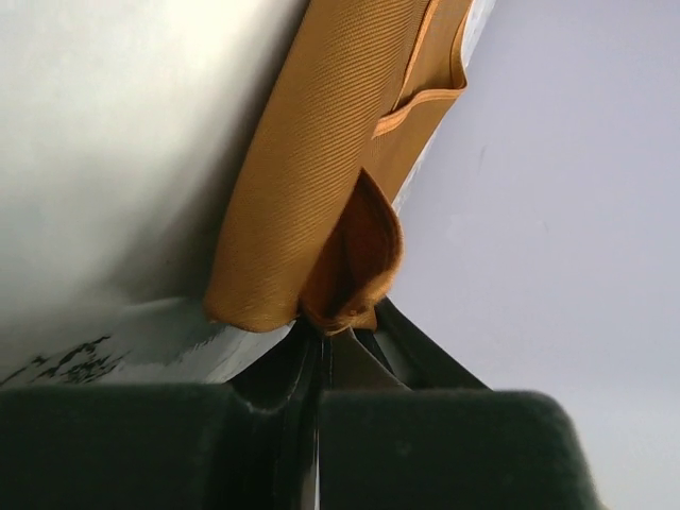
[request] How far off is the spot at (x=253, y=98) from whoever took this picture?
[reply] 80 millimeters
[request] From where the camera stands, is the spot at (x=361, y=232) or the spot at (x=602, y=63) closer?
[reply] the spot at (x=361, y=232)
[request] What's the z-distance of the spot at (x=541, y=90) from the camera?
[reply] 566 millimeters
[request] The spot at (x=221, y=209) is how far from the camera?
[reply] 89 millimeters
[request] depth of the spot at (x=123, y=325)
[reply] 73 millimeters
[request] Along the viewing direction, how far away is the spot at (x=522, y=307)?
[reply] 628 millimeters
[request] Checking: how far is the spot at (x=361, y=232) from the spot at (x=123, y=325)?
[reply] 62 millimeters
